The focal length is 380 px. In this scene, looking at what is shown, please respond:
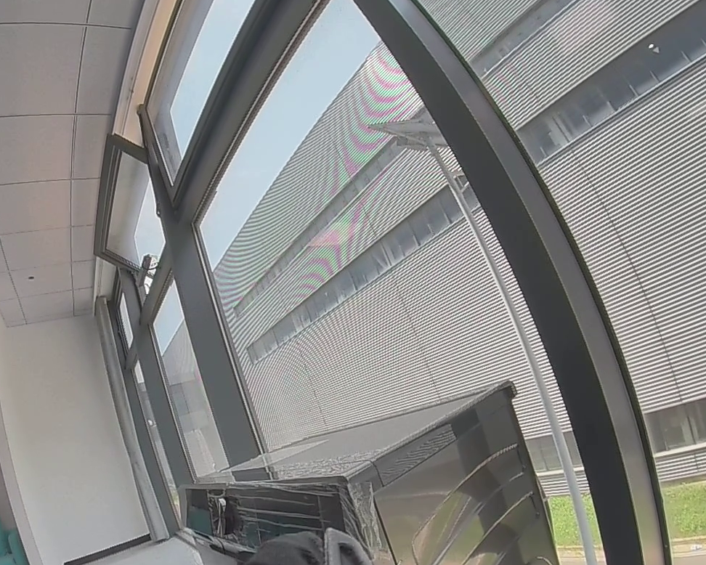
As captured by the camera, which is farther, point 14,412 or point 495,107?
point 14,412

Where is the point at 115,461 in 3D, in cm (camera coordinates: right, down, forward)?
(-271.4, 198.6, 348.8)

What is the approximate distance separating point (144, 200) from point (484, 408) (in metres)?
2.879

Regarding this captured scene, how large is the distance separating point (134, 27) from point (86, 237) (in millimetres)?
2044

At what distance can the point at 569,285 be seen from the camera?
55.5 cm

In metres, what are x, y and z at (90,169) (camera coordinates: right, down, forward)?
(-1.871, -0.884, 2.353)

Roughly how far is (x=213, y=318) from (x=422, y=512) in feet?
5.317

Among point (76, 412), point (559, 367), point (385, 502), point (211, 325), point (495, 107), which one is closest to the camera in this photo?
point (385, 502)

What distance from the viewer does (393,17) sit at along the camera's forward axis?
2.403 feet

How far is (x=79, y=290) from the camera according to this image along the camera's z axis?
3.589m

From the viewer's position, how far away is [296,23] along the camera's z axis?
3.837ft

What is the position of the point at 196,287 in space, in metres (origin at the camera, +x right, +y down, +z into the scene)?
(-0.797, 0.015, 1.839)

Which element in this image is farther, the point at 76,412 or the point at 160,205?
the point at 76,412

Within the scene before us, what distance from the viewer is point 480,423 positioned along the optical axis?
501mm

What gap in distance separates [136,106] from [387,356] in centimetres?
223.9

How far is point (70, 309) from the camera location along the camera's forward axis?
3.813m

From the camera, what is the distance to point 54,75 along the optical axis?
1.627 m

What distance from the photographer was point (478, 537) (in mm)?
400

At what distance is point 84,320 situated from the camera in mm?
3998

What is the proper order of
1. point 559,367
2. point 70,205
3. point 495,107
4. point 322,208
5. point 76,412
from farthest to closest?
1. point 76,412
2. point 70,205
3. point 322,208
4. point 495,107
5. point 559,367

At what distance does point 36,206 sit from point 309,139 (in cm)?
253.6

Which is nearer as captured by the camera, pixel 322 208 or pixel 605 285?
pixel 605 285

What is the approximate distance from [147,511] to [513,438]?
447.4 cm
